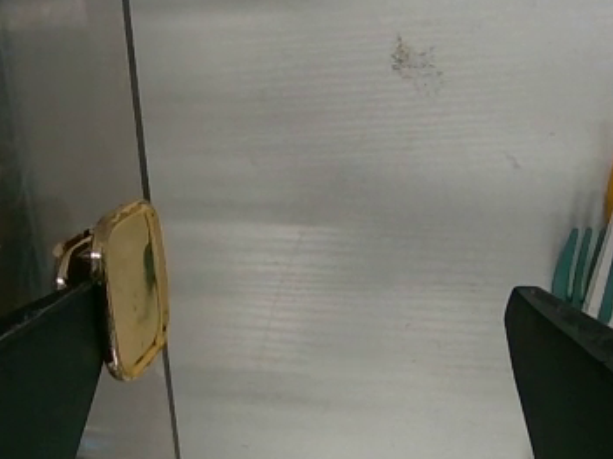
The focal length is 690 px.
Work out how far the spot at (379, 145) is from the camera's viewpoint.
roughly 25.3 cm
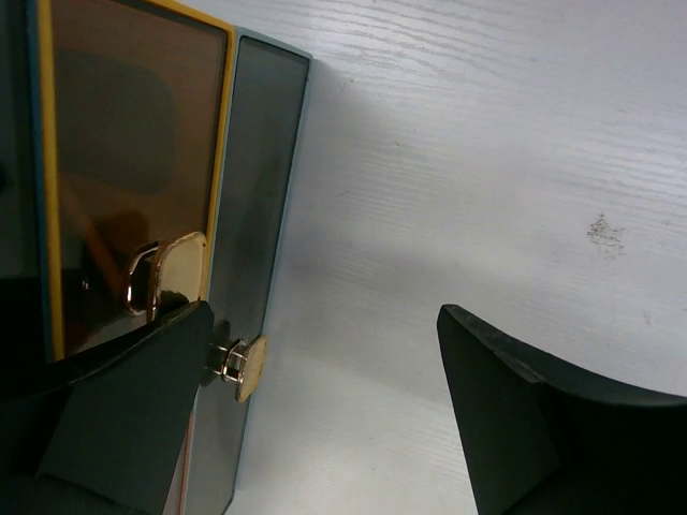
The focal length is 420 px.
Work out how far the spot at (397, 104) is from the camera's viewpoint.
roughly 21.0 cm
